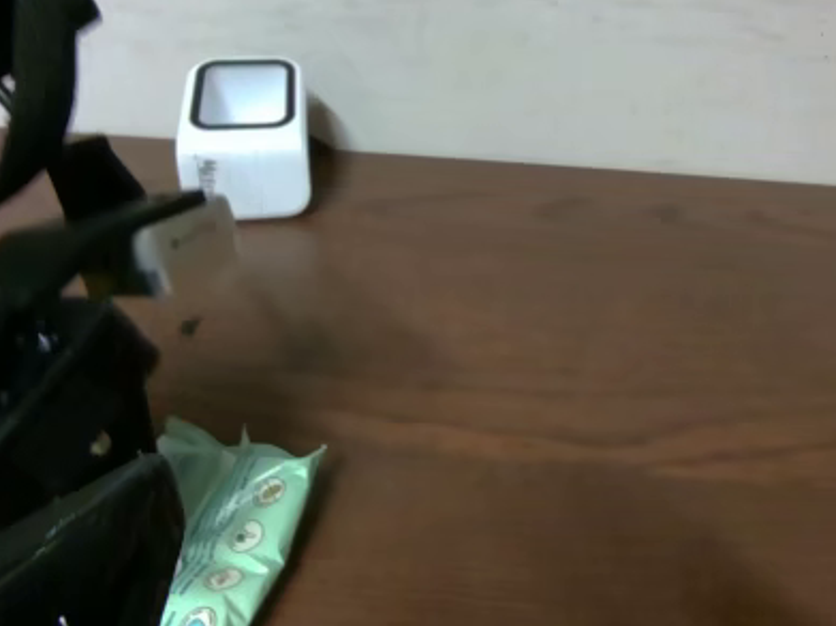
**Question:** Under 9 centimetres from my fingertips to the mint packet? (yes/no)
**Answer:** no

